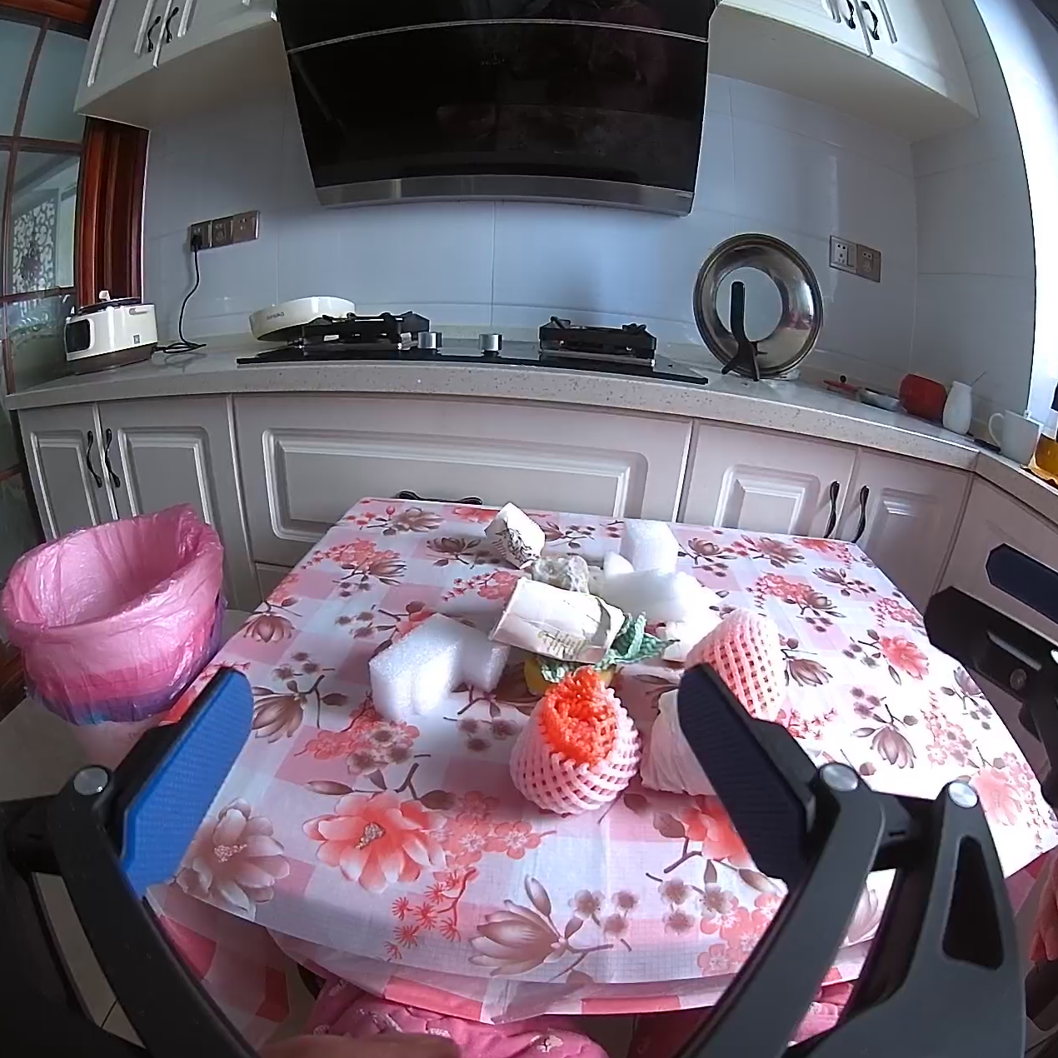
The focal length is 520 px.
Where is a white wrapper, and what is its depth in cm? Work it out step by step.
Location: (544, 620)
Edge pixels: (549, 656), (567, 590)
Apparent span = sqrt((567 - 549)^2 + (656 - 590)^2) = 68 px
True span ≈ 5.0 cm
Distance = focal length * true span / apparent span = 520 * 5.0 / 68 = 38.2 cm
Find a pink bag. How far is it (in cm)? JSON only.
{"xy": [114, 616], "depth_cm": 33.9}
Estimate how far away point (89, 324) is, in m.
0.977
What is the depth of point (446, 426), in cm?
74.8
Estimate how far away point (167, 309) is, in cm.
133.0
